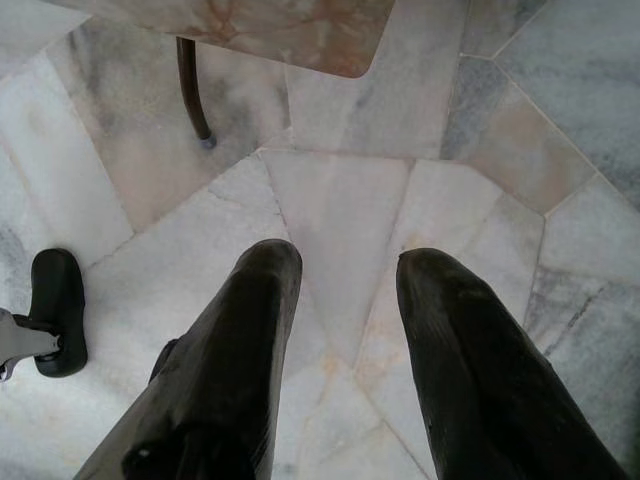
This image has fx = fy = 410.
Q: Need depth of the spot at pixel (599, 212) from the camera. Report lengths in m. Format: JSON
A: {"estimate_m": 0.660}
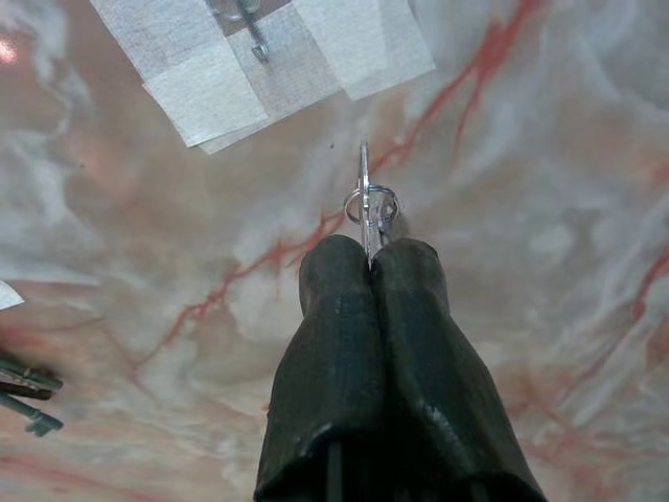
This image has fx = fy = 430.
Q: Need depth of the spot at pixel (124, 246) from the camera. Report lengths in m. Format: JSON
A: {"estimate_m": 0.192}
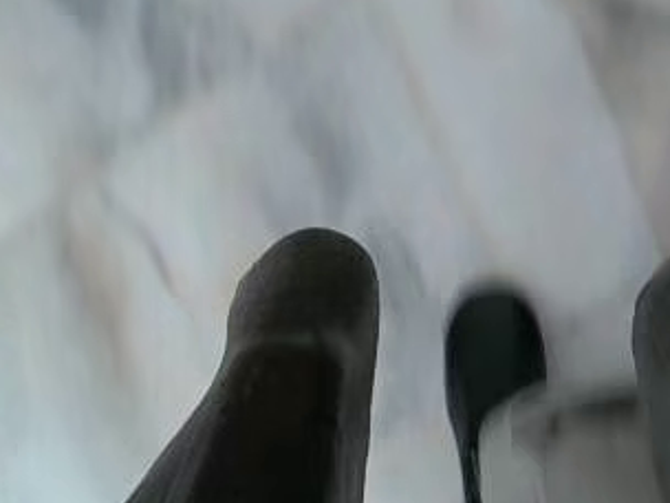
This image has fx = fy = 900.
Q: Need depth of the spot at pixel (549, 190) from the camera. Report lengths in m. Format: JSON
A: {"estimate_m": 0.619}
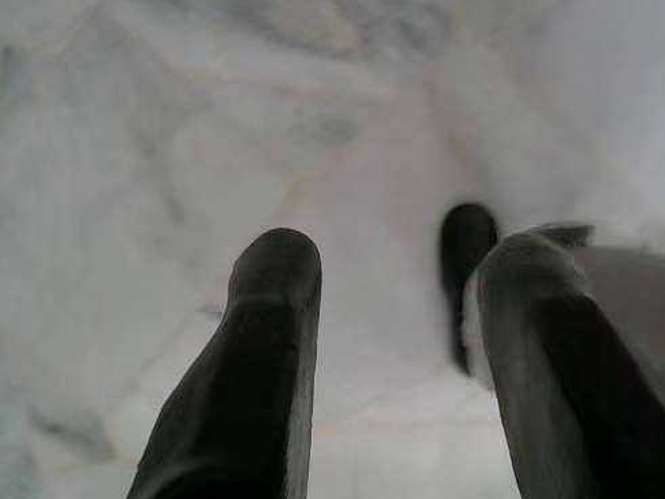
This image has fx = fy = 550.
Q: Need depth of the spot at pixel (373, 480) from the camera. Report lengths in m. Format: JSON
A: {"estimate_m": 0.651}
